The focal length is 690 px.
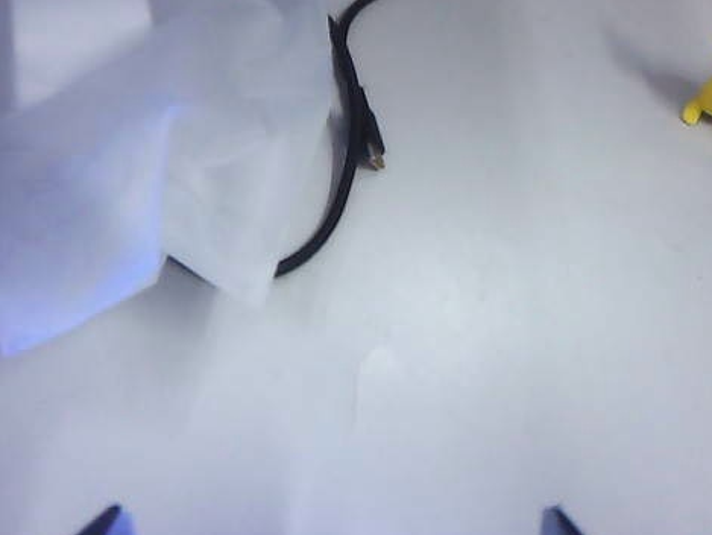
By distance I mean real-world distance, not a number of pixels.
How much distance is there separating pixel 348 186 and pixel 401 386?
68mm

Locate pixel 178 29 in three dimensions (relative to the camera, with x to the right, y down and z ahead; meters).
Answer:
(-0.048, -0.065, 0.190)

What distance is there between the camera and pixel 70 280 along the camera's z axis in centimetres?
14.5

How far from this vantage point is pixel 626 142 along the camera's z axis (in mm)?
276

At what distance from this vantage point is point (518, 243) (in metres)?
0.232

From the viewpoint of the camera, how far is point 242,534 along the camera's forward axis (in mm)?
164

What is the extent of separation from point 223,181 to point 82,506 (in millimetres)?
80

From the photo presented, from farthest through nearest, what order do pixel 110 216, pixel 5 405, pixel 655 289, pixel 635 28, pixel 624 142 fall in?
pixel 635 28 → pixel 624 142 → pixel 655 289 → pixel 5 405 → pixel 110 216

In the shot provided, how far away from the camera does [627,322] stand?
0.741 ft

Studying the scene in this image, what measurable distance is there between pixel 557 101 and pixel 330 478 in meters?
0.183

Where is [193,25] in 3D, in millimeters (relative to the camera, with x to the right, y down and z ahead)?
(-45, -67, 192)

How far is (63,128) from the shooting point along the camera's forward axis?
0.508 feet

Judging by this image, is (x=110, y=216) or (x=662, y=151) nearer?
(x=110, y=216)

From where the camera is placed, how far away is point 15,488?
159 mm

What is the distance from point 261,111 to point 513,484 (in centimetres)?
12.0

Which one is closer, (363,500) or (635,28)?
(363,500)

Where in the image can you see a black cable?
(349, 169)

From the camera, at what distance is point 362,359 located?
195mm
